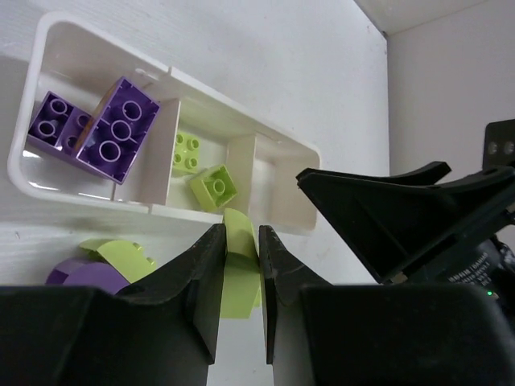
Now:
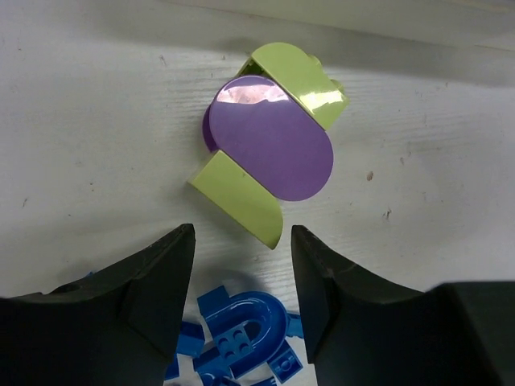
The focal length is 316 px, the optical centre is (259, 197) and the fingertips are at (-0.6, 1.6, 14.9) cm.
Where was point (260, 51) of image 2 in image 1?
[104, 247]
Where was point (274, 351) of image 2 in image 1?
out of view
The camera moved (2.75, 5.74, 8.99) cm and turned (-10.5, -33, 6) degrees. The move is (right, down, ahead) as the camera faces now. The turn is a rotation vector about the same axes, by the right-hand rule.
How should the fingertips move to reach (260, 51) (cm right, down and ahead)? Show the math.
Same point in image 1: (104, 247)
Lens distortion: small
Without the rotation = (104, 247) rotated by (10.5, 33, -6) degrees = (300, 190)
Shift in y = 190 − 51 = 139 px
Pixels from centre = 190 − 197 = -7 px
Depth = (focal length × move down − pixels from centre × move ahead) ÷ shift = (316 × 5.74 − (-7) × 8.99) ÷ 139 = (1813.84 − (-62.93)) ÷ 139 = 1876.77 ÷ 139 = 13.5 cm
Right of the camera = (x − centre x) × depth ÷ focal length = (260 − 259) × 13.5 ÷ 316 = 0.0 cm
Down from the camera = (y − centre y) × depth ÷ focal length = (51 − 197) × 13.5 ÷ 316 = -6.2 cm
From the fingertips = (right, down, depth) − fingertips = (0.0, -6.2, 13.5) − (-0.6, 1.6, 14.9) = (0.6, -7.8, -1.4) cm
Between the fingers? no
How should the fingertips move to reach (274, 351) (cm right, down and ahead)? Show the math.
Same point in image 1: out of view, so can't triangulate
Depth by eye ≈ 17.0 cm
Right of the camera = (x − centre x) × depth ÷ focal length = (274 − 259) × 17.0 ÷ 316 = 0.8 cm
Down from the camera = (y − centre y) × depth ÷ focal length = (351 − 197) × 17.0 ÷ 316 = 8.3 cm
From the fingertips = (right, down, depth) − fingertips = (0.8, 8.3, 17.0) − (-0.6, 1.6, 14.9) = (1.4, 6.7, 2.1) cm
Between the fingers? no
